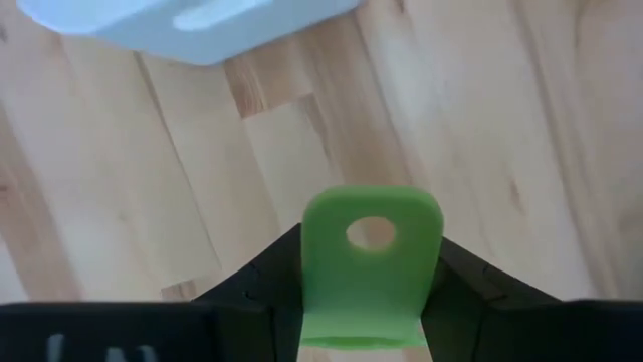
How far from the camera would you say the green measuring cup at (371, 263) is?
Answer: Close to 3.1 inches.
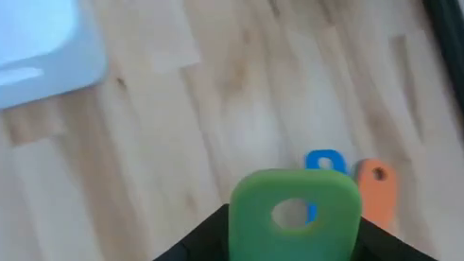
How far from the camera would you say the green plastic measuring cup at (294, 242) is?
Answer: Close to 3.1 inches.
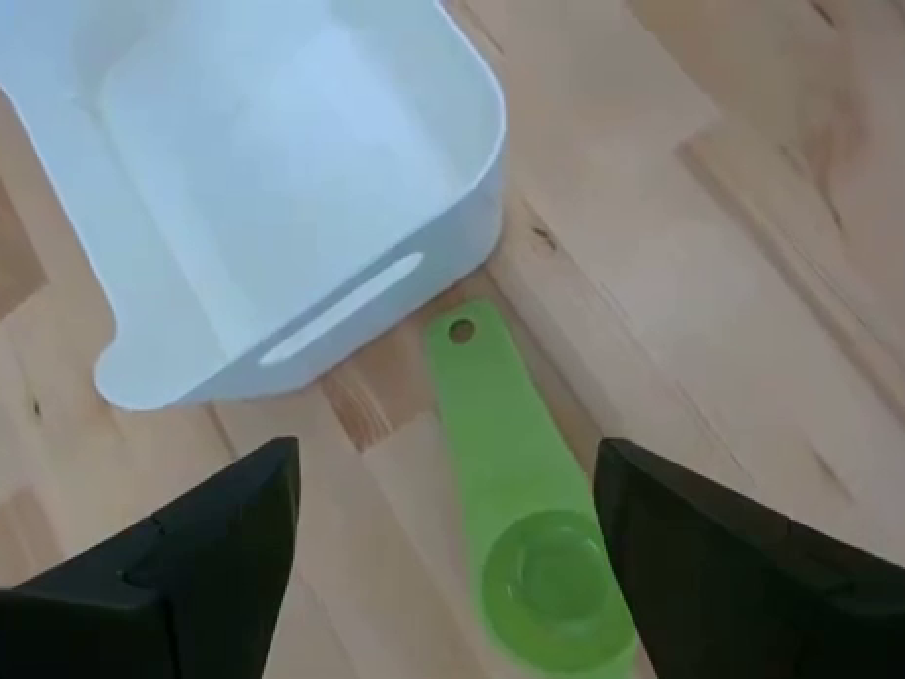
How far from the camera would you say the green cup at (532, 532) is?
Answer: Close to 8.1 inches.
